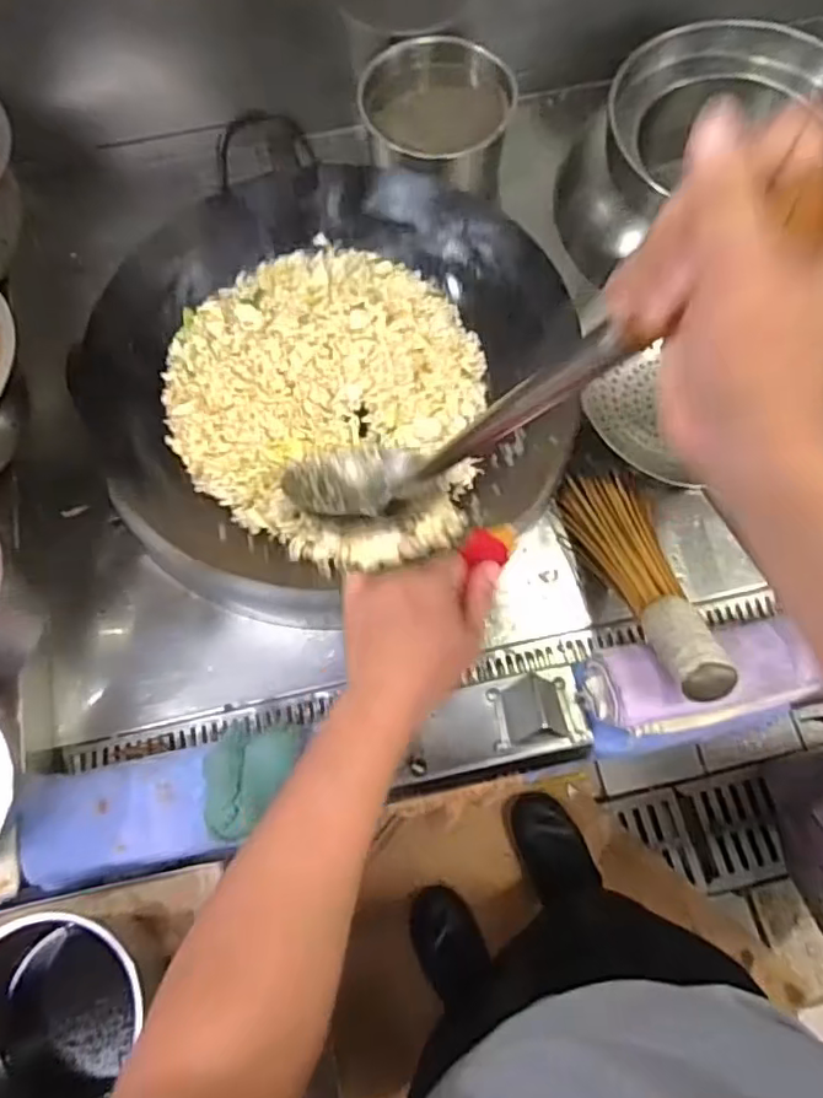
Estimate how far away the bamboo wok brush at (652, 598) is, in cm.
71.3
